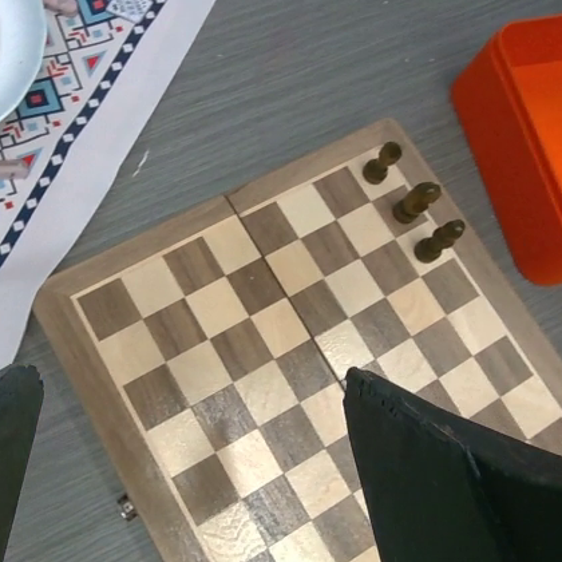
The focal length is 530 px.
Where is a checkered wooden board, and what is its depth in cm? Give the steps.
Location: (221, 327)
Edge pixels: (133, 501), (507, 301)
Apparent span = √((507 - 133)² + (501 - 301)²) = 424 px
Actual span ≈ 27.5 cm
Depth = focal length × actual span / apparent span = 530 × 27.5 / 424 = 34.4 cm
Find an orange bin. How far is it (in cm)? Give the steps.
Location: (542, 97)
Edge pixels: (541, 19), (541, 284)
Apparent span = 284 - 19 = 265 px
Actual span ≈ 19.2 cm
Depth = focal length × actual span / apparent span = 530 × 19.2 / 265 = 38.4 cm
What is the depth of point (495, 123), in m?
0.377
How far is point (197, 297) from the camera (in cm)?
33.0
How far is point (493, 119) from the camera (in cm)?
37.8
